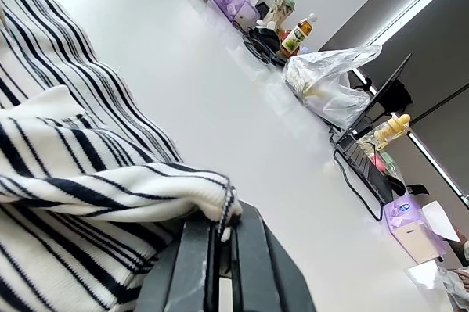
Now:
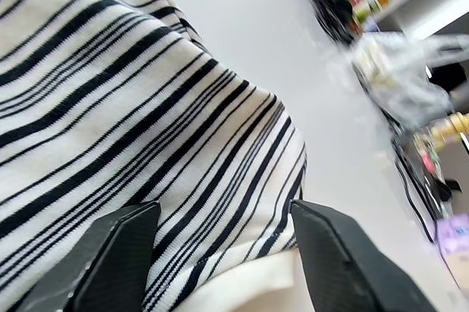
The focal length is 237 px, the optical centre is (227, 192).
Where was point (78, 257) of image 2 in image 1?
on the gripper
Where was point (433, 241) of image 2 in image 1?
[380, 220]
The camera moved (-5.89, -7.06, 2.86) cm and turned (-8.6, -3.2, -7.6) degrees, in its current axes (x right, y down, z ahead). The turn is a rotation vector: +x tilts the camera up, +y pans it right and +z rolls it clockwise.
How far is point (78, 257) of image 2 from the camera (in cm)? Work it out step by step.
In image 1: it moves with the camera, so can't triangulate
Estimated depth ≈ 5.9 cm
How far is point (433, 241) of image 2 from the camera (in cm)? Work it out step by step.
In image 1: (380, 220)
Lens distortion: small
Corrected for the turn = (380, 220) rotated by (8.6, 3.2, 7.6) degrees = (394, 206)
Disparity in x = 394 − 433 = -39 px
Pixels from centre = 394 − 227 = 167 px
Depth = (focal length × move right − pixels from centre × move ahead) ÷ disparity = (237 × (-5.89) − 167 × 2.86) ÷ (-39) = (-1395.93 − 477.62) ÷ (-39) = -1873.55 ÷ (-39) = 48.0 cm
